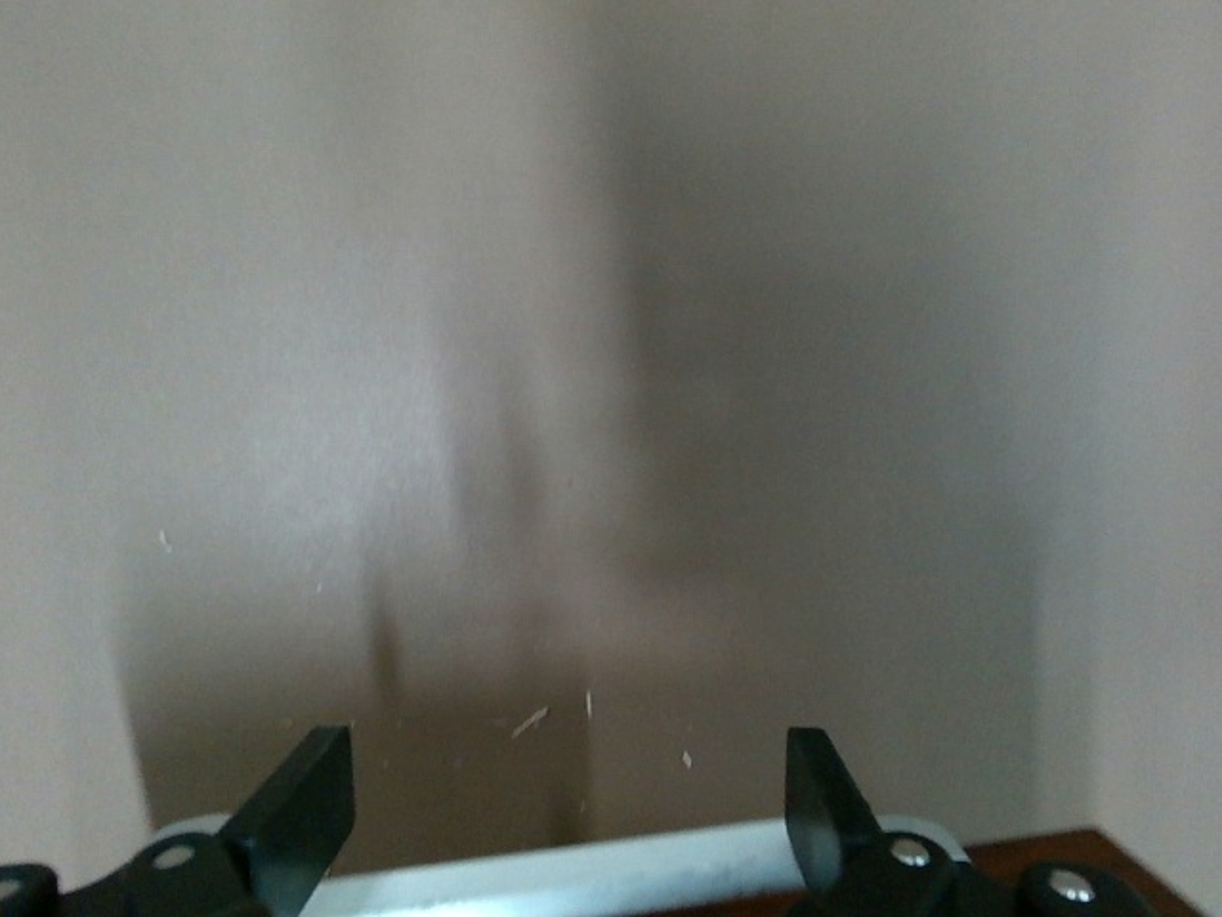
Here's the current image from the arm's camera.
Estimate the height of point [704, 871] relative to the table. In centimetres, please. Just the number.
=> 11.0
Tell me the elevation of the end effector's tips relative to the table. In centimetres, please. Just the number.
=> 12.0
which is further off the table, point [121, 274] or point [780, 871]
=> point [780, 871]
